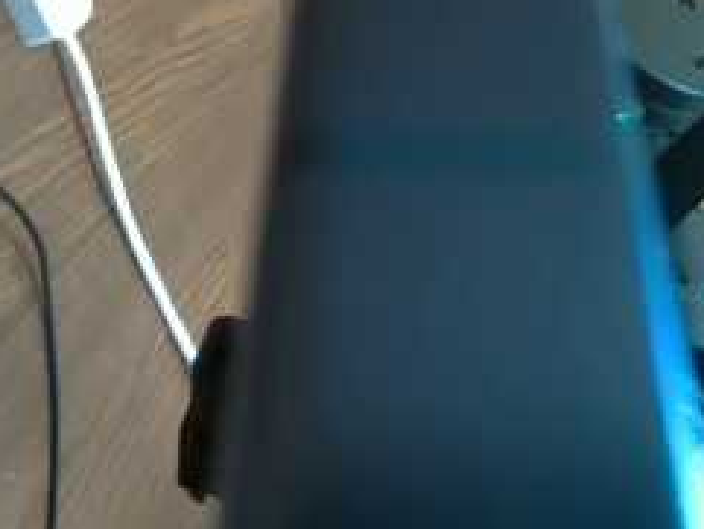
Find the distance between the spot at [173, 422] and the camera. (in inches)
Around 26.1 inches.

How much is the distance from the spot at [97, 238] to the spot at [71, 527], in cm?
I get 17.9 centimetres.

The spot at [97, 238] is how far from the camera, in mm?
The depth is 618 millimetres.

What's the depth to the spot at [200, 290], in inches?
Roughly 28.6 inches.

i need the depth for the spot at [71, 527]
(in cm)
Roughly 54.9 centimetres.

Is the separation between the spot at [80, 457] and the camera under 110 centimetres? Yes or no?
yes

